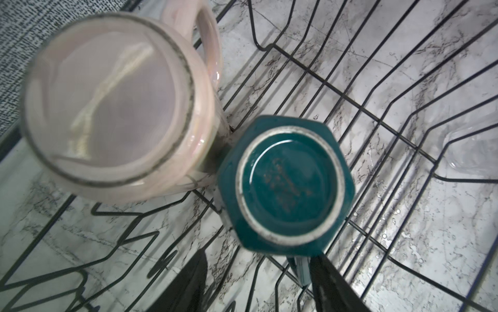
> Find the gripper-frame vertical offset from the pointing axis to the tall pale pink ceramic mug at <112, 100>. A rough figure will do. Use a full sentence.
To bring the jaws onto the tall pale pink ceramic mug at <112, 100> vertically in the wrist view, the gripper should travel 8 centimeters up.
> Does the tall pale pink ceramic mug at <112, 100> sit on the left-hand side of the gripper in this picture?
yes
